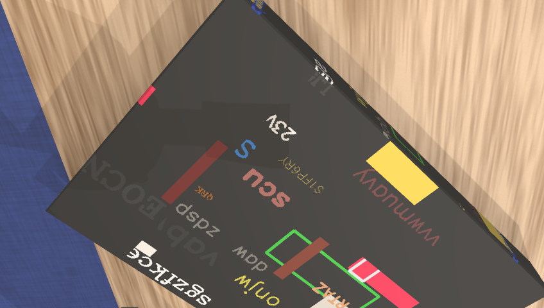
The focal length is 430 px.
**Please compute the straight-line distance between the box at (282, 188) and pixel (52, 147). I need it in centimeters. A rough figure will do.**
Approximately 12 centimetres.

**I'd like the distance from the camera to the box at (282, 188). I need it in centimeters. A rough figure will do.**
Maybe 20 centimetres.

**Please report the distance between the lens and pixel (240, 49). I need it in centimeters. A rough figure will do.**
It's roughly 17 centimetres from the lens.

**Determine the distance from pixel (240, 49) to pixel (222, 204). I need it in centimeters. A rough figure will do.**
Approximately 7 centimetres.

